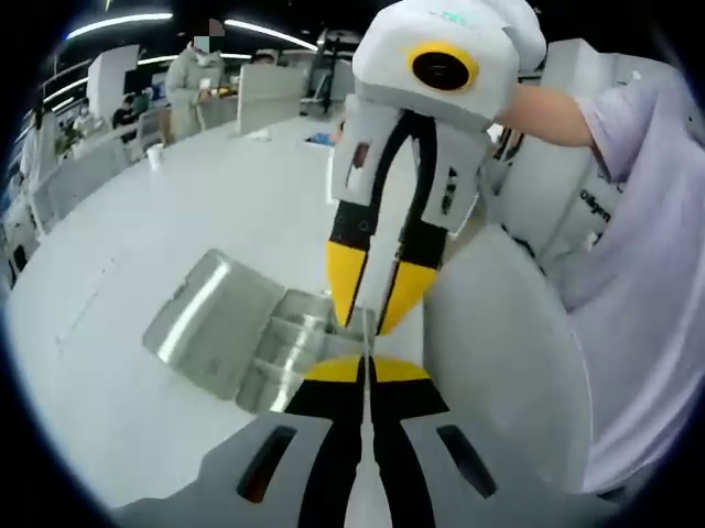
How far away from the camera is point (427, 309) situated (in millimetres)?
376

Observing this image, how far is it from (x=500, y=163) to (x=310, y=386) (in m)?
2.95

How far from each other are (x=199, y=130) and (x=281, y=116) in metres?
0.56

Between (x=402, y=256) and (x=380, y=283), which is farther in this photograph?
(x=380, y=283)

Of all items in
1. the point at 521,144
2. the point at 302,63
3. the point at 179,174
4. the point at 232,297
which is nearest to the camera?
the point at 232,297

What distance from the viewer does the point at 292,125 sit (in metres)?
1.23

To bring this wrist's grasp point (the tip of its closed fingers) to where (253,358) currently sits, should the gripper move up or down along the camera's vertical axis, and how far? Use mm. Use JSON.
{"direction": "down", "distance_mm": 56}

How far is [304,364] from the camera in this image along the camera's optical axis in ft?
0.72

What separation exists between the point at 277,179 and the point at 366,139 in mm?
581

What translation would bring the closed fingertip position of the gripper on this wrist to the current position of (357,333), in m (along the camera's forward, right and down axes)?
(0.130, -0.003, 0.038)

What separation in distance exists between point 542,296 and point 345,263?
0.23 metres

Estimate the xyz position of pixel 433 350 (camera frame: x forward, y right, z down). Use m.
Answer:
(0.319, 0.107, 0.142)

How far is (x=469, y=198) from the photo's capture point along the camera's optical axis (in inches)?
4.52

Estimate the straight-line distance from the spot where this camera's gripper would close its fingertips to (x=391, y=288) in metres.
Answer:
0.04

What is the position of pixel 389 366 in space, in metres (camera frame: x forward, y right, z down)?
(0.099, 0.013, 0.052)

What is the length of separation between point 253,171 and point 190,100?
107.2cm

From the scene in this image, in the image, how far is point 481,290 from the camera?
291 mm

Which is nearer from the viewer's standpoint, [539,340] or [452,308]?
[539,340]

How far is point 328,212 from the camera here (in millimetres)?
526

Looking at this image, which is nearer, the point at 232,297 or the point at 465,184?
the point at 465,184

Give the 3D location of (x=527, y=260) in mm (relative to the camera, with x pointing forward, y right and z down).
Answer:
(243, 209, 6)

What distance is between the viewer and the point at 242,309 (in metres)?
0.24

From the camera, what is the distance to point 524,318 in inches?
8.48

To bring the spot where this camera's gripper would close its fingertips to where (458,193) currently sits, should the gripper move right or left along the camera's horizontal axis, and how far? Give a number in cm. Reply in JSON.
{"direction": "right", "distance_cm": 5.4}

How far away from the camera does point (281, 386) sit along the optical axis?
0.644 feet

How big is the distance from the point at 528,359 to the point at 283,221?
0.48m

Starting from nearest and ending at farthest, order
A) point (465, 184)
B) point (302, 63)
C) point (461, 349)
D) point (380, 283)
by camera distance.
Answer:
point (465, 184)
point (461, 349)
point (380, 283)
point (302, 63)
